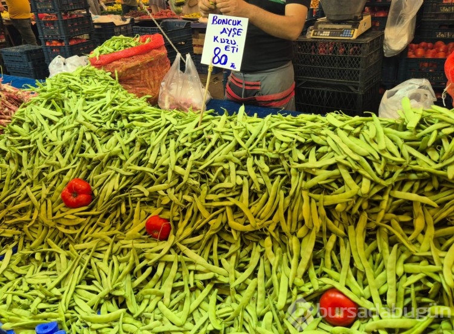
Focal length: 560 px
Q: What's the z-distance of the black plastic crate at (340, 59) from the camera? Use m.
A: 3.13 meters
Q: Less than 5 meters between the lens and the red fabric sack at (138, 66)? Write 1 for yes and 0 for no.
A: 1
Q: How far does the red fabric sack at (138, 66) sit from the white plastic bag at (409, 91)? Use m.
A: 1.37 meters
Q: Calculate the distance from the digital scale at (341, 28) to the point at (58, 118). Use m.
A: 1.68 meters
